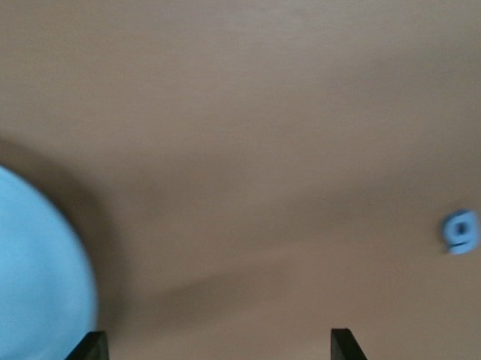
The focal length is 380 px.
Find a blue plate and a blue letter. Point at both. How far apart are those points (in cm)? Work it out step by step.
Blue plate: pixel (20, 285), depth ≈ 25.6 cm
Blue letter: pixel (462, 233), depth ≈ 29.5 cm
Gap in the image plane ≈ 32.7 cm
Depth gap = 29.5 - 25.6 = 3.9 cm
Straight-line distance = √(gap in the image plane² + depth gap²) = √(32.7² + 3.9²) = 32.9 cm
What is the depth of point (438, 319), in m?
0.316
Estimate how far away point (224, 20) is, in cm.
23.8
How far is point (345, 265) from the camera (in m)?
0.292
